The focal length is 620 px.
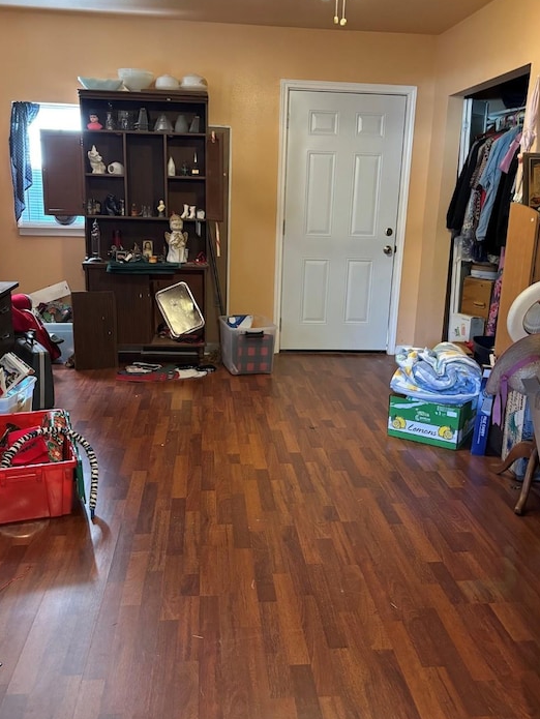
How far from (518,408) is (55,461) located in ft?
7.27

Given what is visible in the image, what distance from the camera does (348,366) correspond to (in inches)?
200

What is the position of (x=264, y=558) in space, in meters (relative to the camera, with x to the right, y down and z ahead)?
(-0.02, 0.77, 2.40)

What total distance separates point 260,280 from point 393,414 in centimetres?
208

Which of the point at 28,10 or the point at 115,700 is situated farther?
the point at 28,10

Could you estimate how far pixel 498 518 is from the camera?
274 centimetres

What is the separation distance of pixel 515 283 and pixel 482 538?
4.44ft

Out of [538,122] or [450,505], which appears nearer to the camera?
[450,505]

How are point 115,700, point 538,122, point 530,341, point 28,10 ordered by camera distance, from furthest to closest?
point 28,10 → point 538,122 → point 530,341 → point 115,700

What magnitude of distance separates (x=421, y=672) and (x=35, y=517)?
5.39 feet

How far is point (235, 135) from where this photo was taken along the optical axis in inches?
195

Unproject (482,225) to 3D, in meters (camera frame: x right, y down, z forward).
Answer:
(1.47, -0.93, 4.29)

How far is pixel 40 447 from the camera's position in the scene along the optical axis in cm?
268

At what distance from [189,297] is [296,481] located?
2.31 m

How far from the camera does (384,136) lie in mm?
5077

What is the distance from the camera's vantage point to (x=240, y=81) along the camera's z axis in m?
4.86

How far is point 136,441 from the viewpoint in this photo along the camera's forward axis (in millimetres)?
3441

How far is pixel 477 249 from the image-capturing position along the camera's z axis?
15.3 ft

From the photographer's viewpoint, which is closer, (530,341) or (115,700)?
(115,700)

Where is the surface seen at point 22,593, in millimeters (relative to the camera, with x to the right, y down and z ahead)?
(-860, 812, 2155)

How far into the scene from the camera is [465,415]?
345 centimetres

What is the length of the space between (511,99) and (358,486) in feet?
10.9

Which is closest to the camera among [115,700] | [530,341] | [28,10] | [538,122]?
[115,700]
